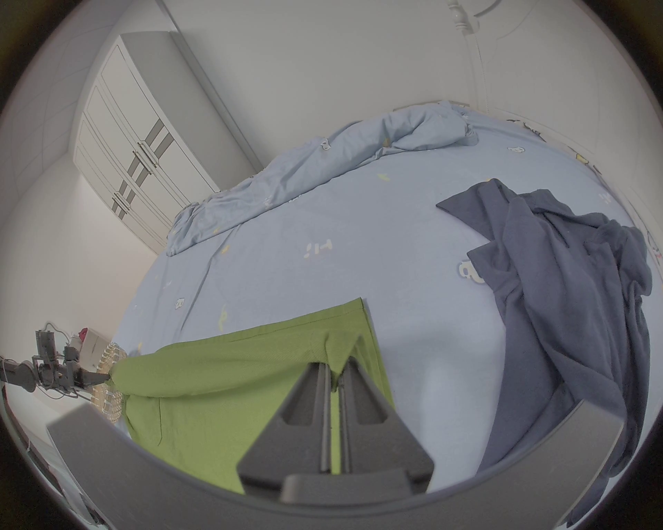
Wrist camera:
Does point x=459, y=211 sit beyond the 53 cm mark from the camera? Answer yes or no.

no

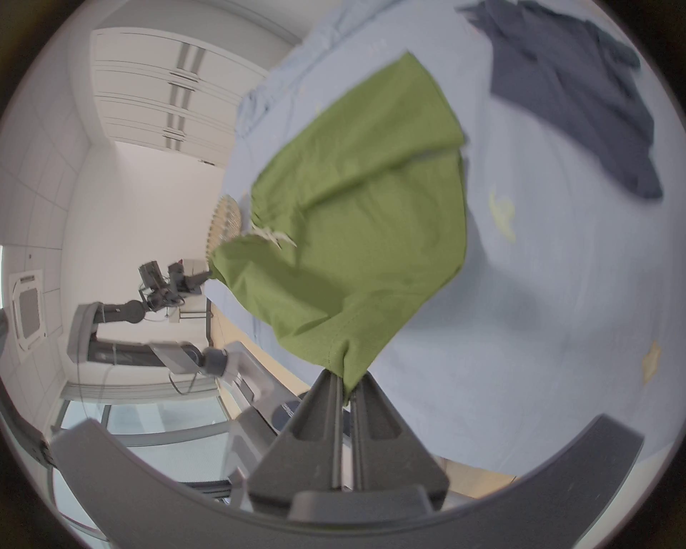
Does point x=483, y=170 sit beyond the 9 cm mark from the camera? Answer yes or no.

yes

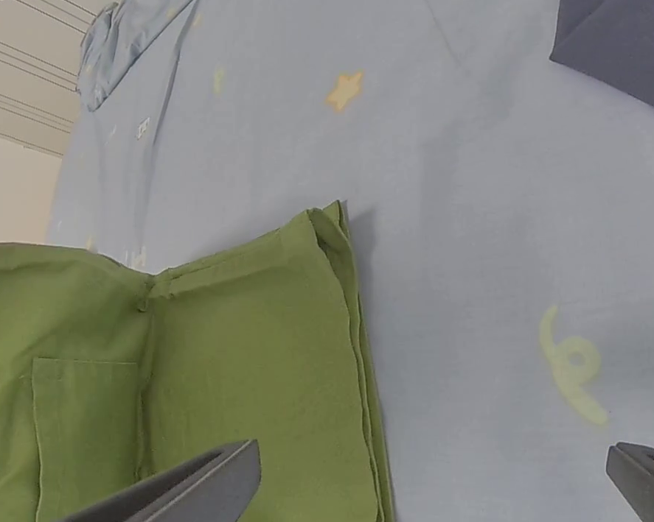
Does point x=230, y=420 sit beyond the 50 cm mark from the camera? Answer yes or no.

no

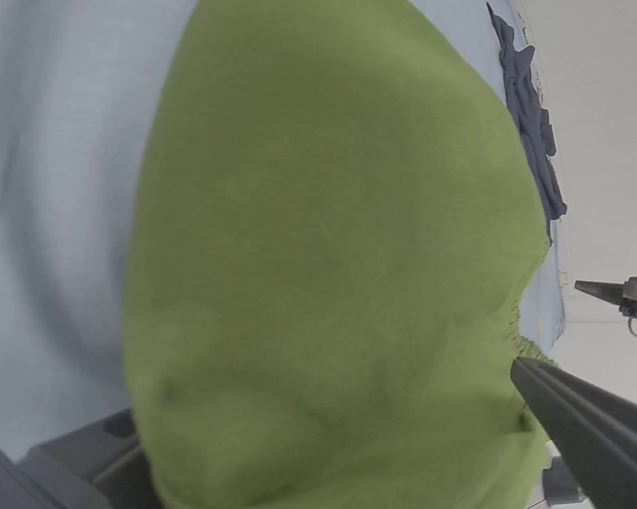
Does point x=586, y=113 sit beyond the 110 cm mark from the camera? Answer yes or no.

no

